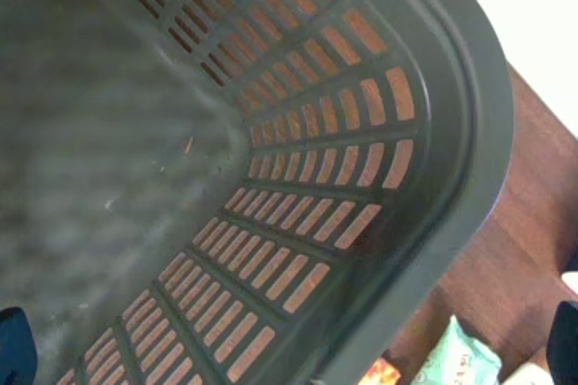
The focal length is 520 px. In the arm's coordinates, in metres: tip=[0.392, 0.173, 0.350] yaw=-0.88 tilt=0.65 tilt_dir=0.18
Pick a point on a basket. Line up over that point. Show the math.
Basket: pixel (145, 90)
Where the gripper would land: (144, 231)
Error right in the image ≈ -0.003 m
Error up in the image ≈ 0.113 m
Image right, in the arm's axes = (cos(yaw), sin(yaw)) = (cos(-0.88), sin(-0.88)) = (0.637, -0.771)
Image up, in the arm's axes = (-sin(yaw), cos(yaw)) = (0.771, 0.637)
Move = error right * image right + error up * image up = -0.003 * (0.637, -0.771) + 0.113 * (0.771, 0.637) = (0.085, 0.074) m
Goal = tip + move = (0.392, 0.173) + (0.085, 0.074) = (0.477, 0.247) m
Distance to move = sqrt(0.085^2 + 0.074^2) = 0.113 m
Lined up before the move (within 0.02 m)? 0.113 >= 0.02, so no
